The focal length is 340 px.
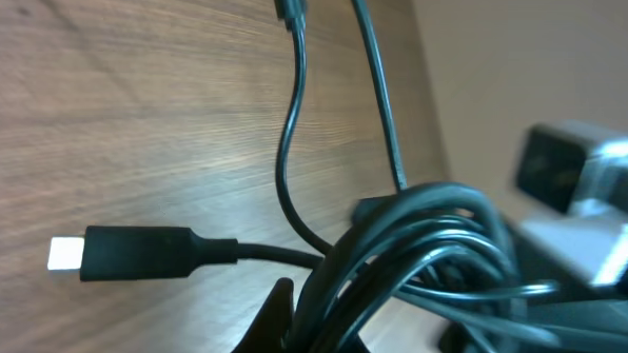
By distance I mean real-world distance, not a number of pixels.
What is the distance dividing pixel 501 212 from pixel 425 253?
0.745m

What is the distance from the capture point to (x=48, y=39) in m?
0.208

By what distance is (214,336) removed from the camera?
0.268 meters

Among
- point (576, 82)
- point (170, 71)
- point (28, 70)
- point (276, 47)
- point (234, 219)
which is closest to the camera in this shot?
point (28, 70)

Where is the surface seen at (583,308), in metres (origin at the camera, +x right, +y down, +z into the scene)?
(0.104, 0.051, 0.134)

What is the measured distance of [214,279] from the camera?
275mm

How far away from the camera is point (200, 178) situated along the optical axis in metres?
0.279

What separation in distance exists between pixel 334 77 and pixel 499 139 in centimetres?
46.5

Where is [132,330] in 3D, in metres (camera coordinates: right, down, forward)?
(-0.120, 0.101, 0.221)

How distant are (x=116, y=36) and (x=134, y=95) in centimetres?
4.3

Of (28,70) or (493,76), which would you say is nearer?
(28,70)

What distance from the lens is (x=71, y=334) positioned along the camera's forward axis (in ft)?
0.640

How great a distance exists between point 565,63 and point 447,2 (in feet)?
0.873

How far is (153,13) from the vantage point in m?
0.266

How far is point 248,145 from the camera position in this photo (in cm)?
32.4

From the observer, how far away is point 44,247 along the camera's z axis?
7.55 inches

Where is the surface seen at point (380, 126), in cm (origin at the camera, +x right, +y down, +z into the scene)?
(10.6, -7.9, 54.7)

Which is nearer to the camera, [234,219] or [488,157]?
[234,219]

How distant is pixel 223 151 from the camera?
0.987 feet

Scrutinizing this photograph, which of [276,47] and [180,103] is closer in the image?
[180,103]

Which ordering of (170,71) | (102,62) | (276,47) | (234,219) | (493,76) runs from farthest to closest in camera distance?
1. (493,76)
2. (276,47)
3. (234,219)
4. (170,71)
5. (102,62)

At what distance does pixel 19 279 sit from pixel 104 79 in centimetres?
13.4

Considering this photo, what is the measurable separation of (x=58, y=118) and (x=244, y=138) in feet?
0.488
